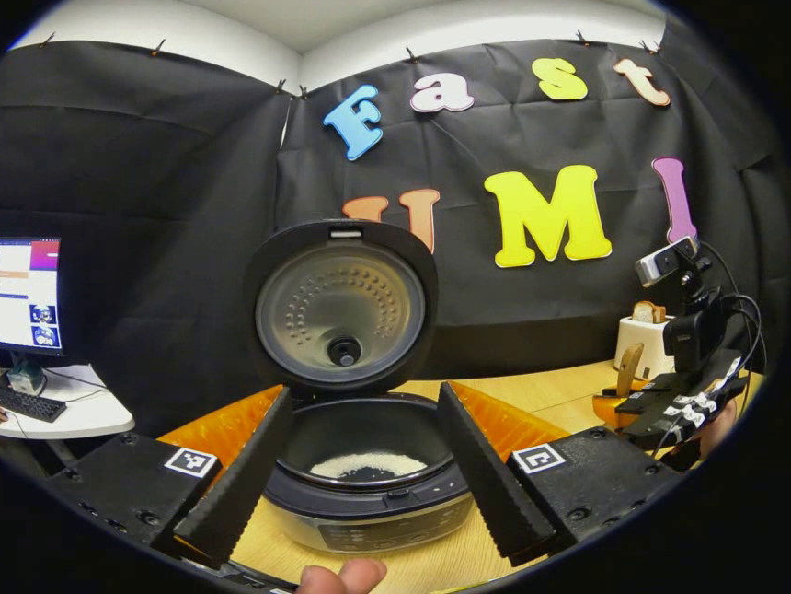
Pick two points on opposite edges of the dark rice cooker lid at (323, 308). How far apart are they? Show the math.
Real size ~ 20.9 cm
Opposite edges: (250, 312), (435, 302)
Size in the image = sqrt((435 - 250)**2 + (312 - 302)**2) = 185 px
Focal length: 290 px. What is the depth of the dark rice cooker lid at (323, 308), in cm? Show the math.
Depth = focal length * real size / size in the image = 290 * 20.9 / 185 = 32.8 cm
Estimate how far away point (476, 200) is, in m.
0.738
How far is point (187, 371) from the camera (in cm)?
73.7
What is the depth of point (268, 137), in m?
1.004
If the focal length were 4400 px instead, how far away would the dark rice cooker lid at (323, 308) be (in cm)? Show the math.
Depth = focal length * real size / size in the image = 4400 * 20.9 / 185 = 497.1 cm
